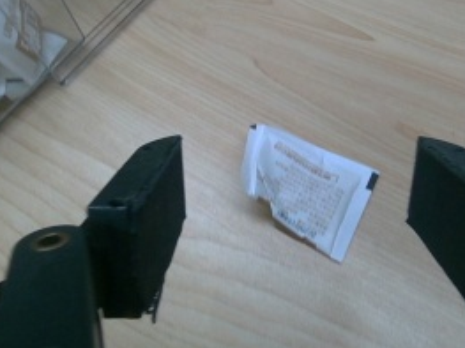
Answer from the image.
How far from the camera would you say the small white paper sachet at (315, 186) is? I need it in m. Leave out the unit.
0.184
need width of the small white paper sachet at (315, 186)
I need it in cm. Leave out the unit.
4.2
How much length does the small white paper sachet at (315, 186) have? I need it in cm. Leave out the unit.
6.0
